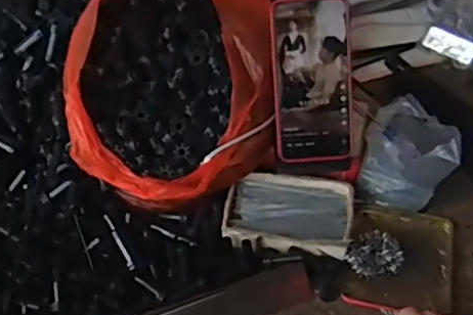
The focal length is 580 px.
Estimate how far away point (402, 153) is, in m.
0.60
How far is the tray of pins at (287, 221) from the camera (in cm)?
59.8
